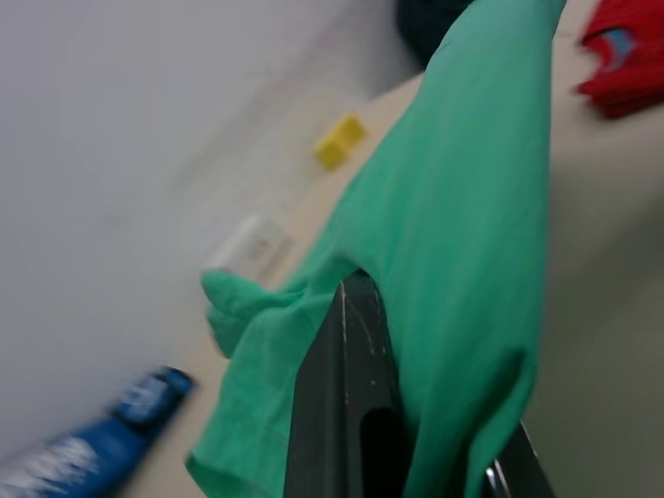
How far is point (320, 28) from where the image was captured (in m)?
0.860

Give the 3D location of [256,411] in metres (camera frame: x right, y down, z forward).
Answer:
(-0.023, 0.052, 0.129)

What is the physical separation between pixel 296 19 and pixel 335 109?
194 millimetres

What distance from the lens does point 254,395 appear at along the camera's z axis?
129mm

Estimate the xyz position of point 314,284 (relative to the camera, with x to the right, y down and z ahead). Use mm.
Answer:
(-4, 11, 119)

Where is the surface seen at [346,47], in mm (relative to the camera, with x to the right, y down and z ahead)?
(35, -446, 902)

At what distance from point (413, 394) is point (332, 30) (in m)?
0.954

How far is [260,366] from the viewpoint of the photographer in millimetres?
125

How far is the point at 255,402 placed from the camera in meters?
0.129

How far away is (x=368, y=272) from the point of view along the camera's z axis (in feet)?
0.268

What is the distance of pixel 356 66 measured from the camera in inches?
36.18

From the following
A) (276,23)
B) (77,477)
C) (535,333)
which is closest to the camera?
(535,333)

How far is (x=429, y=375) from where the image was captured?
60 mm

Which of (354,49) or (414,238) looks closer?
(414,238)

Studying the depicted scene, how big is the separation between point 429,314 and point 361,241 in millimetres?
34

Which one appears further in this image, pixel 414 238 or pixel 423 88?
pixel 423 88

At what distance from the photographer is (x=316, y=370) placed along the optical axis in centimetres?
6.3

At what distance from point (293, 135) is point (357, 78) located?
0.755 ft

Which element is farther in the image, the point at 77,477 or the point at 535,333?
the point at 77,477

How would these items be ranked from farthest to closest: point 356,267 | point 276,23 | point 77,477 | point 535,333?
point 276,23
point 77,477
point 356,267
point 535,333

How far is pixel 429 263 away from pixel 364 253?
2.2 centimetres

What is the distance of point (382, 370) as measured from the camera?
6.3 centimetres
